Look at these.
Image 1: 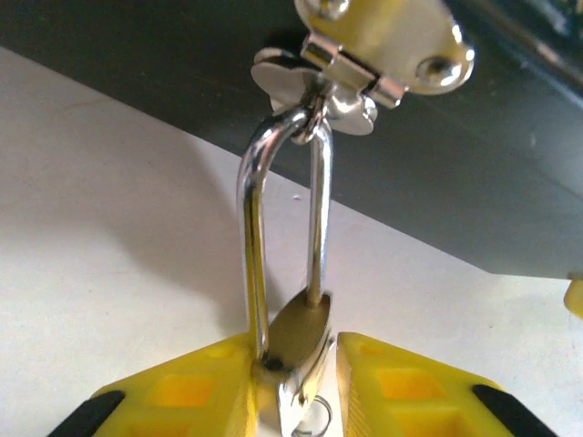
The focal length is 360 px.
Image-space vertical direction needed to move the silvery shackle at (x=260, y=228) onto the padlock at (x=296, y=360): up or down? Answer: Down.
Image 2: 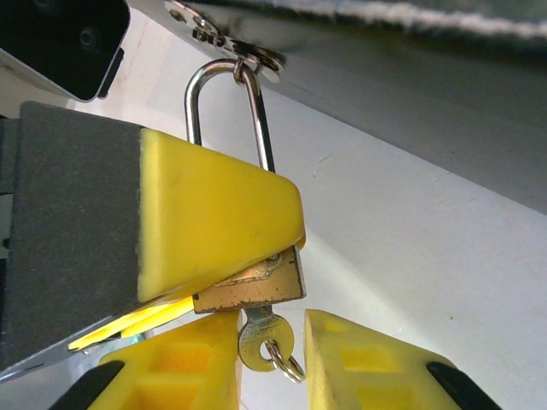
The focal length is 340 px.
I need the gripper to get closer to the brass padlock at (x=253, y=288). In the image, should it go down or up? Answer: Up.
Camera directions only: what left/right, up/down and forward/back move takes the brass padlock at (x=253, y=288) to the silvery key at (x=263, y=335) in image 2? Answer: Right by 0.2 cm, down by 1.3 cm, forward by 0.3 cm.
